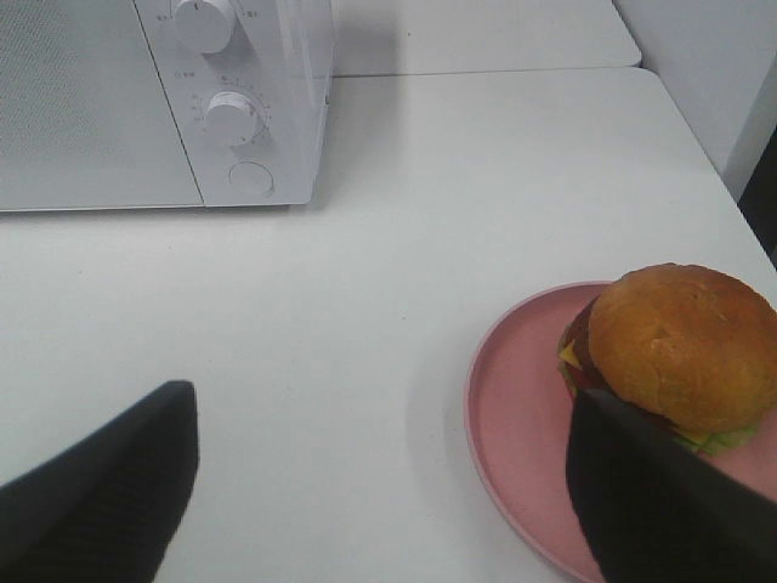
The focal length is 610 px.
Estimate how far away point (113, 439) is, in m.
0.091
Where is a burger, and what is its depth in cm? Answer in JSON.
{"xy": [682, 344], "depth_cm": 30.8}
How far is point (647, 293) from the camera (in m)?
0.335
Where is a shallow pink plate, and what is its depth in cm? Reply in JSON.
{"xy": [516, 402], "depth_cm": 38.9}
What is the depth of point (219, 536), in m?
0.346
